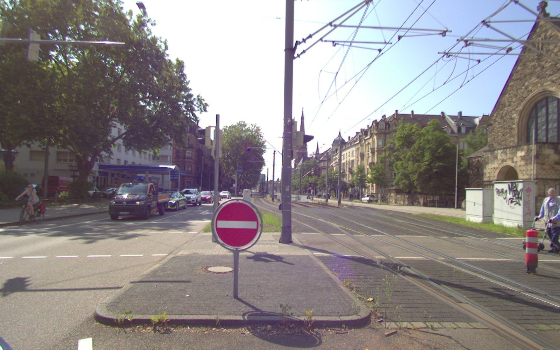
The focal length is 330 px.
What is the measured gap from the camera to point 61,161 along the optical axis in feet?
164

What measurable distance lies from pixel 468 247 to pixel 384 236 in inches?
104

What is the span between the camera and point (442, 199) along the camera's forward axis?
158 feet

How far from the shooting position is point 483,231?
47.4 ft

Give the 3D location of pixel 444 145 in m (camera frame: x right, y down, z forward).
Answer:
(22.34, -3.89, 46.88)

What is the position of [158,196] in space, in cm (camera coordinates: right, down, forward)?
(-697, 118, 1883)

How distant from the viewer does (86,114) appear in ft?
88.8

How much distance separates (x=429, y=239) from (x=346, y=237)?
258 centimetres

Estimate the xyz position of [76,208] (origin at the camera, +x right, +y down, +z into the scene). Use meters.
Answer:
(-15.39, 2.43, 24.51)

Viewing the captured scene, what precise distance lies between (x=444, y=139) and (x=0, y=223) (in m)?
48.5

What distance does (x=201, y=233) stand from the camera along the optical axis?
37.1 feet

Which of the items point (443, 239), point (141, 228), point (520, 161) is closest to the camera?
point (443, 239)

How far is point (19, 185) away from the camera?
20.6 m

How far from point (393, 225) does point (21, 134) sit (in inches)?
988

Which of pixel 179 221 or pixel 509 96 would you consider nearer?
pixel 179 221

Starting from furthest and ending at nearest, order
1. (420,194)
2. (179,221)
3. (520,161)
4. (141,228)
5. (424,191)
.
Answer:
(420,194), (424,191), (520,161), (179,221), (141,228)

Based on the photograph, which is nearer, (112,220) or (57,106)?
(112,220)

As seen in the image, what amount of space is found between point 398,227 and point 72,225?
47.7 ft

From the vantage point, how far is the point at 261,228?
1289 centimetres

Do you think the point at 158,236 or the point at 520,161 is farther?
the point at 520,161

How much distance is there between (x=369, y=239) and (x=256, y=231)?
3.76 meters

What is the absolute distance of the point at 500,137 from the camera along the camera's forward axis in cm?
4295

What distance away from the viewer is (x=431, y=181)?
47.3m
